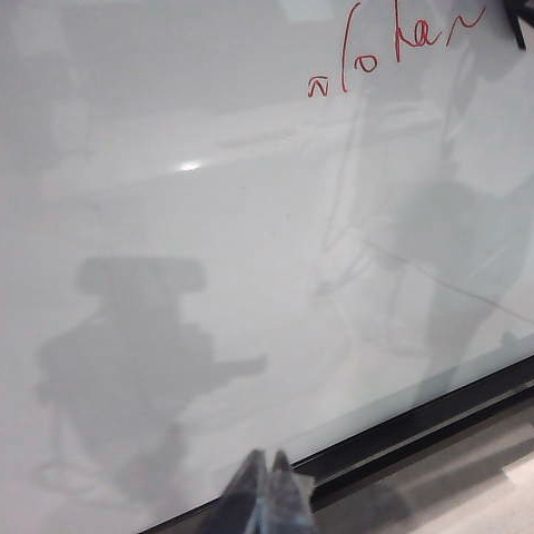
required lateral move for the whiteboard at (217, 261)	Left
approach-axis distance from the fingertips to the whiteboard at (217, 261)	23.8 centimeters
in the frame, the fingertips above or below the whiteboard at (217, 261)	Below
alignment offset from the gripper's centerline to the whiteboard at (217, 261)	Left: 6.2 centimeters / down: 8.4 centimeters
